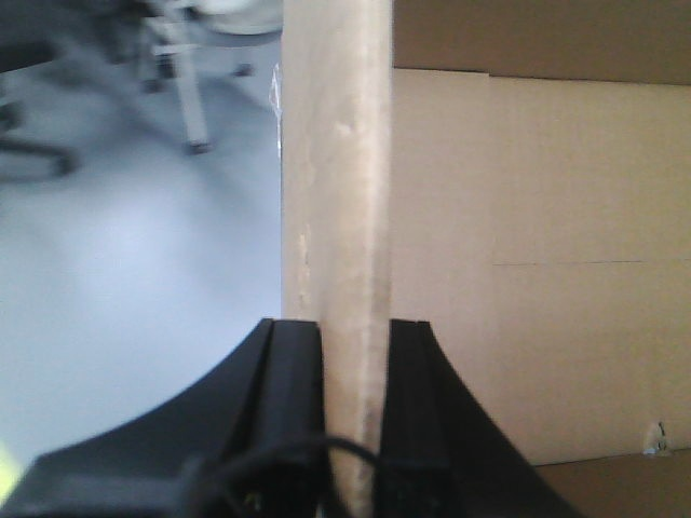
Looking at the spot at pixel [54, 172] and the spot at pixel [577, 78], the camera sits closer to the spot at pixel [577, 78].
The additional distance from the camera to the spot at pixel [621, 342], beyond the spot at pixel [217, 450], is 297 mm.
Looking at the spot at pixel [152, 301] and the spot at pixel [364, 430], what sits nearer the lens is the spot at pixel [364, 430].
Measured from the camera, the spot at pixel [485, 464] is 71 mm away.
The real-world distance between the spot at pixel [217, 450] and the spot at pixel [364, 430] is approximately 23 mm.
